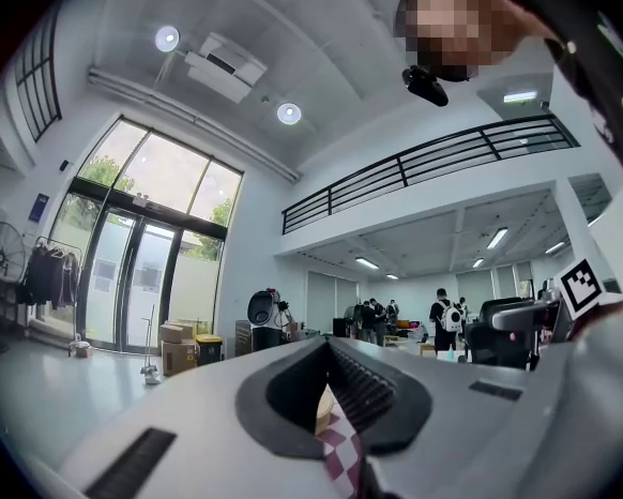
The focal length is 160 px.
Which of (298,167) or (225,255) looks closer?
(225,255)

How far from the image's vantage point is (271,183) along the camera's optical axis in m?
4.35

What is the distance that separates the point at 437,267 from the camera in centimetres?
475.0

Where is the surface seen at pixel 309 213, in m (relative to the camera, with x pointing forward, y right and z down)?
(3.759, -0.042, -0.846)

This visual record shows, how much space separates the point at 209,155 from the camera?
11.048 ft

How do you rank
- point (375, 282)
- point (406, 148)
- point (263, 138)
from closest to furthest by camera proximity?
point (406, 148), point (263, 138), point (375, 282)

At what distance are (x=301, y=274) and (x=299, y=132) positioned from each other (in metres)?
4.07

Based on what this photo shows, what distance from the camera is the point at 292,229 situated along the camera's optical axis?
4.04 metres

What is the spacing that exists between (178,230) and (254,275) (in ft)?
6.00

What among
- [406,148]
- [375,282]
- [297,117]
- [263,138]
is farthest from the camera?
[375,282]

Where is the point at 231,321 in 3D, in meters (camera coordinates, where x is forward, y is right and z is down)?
(2.897, -1.614, 1.426)

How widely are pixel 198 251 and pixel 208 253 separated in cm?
20.2

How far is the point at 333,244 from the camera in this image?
3.69 m

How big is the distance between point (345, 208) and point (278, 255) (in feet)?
6.38

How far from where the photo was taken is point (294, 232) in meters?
3.54

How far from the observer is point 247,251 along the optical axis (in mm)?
3496

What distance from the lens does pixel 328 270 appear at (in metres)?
5.40

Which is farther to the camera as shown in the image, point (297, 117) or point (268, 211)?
point (268, 211)

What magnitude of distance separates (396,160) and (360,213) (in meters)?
1.25

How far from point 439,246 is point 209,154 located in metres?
6.08

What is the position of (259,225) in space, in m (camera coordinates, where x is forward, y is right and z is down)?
(3.844, -1.261, -0.590)

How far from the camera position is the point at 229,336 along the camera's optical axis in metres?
2.78

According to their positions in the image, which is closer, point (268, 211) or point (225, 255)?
point (225, 255)
